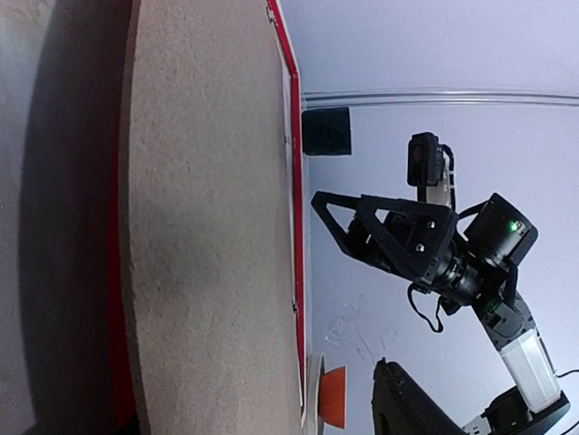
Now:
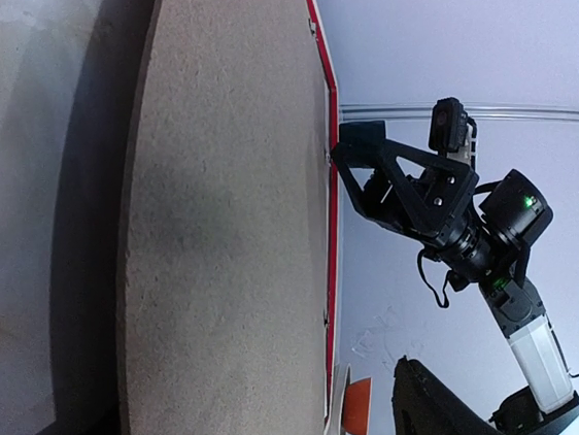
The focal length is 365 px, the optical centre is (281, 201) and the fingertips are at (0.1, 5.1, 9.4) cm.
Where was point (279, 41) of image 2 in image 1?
[243, 31]
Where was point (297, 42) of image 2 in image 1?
[258, 30]
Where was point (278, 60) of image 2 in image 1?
[242, 50]
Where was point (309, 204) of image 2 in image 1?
[275, 192]
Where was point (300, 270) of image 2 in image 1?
[273, 259]
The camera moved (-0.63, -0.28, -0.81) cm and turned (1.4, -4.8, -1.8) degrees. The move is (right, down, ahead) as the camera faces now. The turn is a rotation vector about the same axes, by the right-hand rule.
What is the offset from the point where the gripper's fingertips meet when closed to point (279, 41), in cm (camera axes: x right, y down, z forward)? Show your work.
Match in image 1: (243, 31)
Lens distortion: too large to triangulate
Depth by eye ≈ 18.7 cm
Right of the camera ≈ -0.1 cm
Down from the camera ≈ -8.8 cm
Offset = (right, down, depth) - fingertips = (-0.1, -8.8, 18.7) - (0.1, 5.1, 9.4) = (-0.2, -13.9, 9.3) cm
If I closed now, would that point be between the fingertips? no
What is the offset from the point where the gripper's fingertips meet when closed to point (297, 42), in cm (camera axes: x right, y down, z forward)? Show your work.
Match in image 1: (258, 30)
Lens distortion: too large to triangulate
Depth by eye ≈ 23.7 cm
Right of the camera ≈ 1.1 cm
Down from the camera ≈ -11.0 cm
Offset = (right, down, depth) - fingertips = (1.1, -11.0, 23.7) - (0.1, 5.1, 9.4) = (1.0, -16.1, 14.3) cm
If I closed now, would that point be between the fingertips? no
